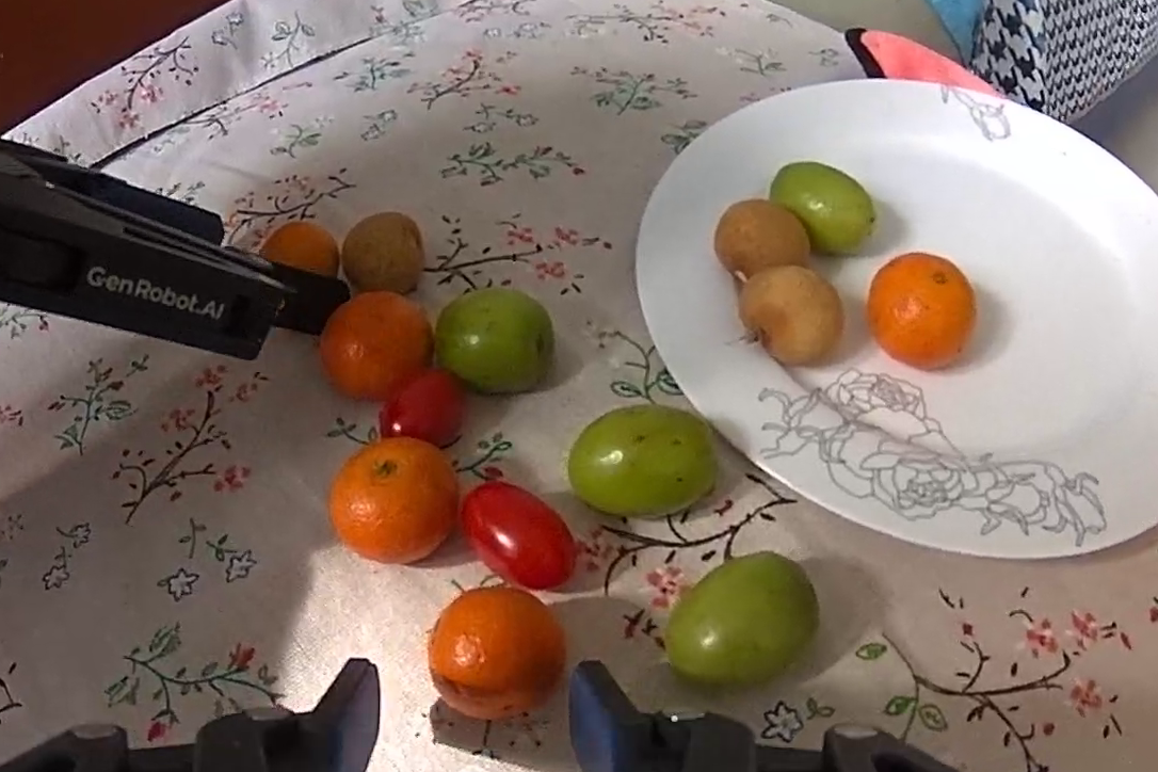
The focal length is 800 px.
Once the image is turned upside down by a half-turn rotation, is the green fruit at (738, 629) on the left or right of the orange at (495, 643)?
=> left
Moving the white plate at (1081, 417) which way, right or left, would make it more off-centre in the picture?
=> right
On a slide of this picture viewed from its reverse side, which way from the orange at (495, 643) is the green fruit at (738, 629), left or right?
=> left
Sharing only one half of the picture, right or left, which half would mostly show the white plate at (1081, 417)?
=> right
